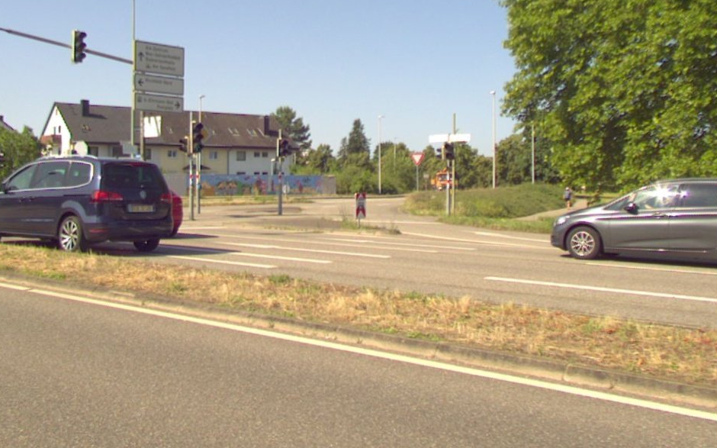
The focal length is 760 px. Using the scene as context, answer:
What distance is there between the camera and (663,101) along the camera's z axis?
96.5 feet

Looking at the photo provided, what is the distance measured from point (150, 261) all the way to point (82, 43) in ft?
56.9

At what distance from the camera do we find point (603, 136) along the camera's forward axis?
3140 cm

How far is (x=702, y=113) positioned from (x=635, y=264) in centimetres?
1472

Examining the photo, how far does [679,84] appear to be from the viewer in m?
27.6

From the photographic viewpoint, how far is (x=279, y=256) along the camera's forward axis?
14165 mm

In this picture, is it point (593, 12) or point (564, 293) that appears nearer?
point (564, 293)

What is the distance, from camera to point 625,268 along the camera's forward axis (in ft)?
44.8

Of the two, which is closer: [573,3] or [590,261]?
[590,261]

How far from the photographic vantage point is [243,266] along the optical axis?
11.8 m

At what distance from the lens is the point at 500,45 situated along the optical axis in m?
30.8

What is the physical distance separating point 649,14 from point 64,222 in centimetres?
2326

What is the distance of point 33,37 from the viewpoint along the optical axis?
2534 centimetres

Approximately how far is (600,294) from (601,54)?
22.4 meters

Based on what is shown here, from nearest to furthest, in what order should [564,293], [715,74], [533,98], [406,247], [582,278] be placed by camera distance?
[564,293] → [582,278] → [406,247] → [715,74] → [533,98]

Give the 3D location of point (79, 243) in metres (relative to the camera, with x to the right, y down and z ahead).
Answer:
(-4.75, 0.34, 12.58)

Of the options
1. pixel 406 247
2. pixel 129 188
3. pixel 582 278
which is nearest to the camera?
pixel 582 278

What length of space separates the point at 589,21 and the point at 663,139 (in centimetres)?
605

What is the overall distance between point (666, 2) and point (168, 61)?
18761mm

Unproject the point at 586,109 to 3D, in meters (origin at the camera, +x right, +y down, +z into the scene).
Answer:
(8.88, -4.44, 30.89)

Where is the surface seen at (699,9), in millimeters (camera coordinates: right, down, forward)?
(11368, -7032, 26441)

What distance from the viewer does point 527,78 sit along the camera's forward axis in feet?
115

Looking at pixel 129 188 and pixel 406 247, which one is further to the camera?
pixel 406 247
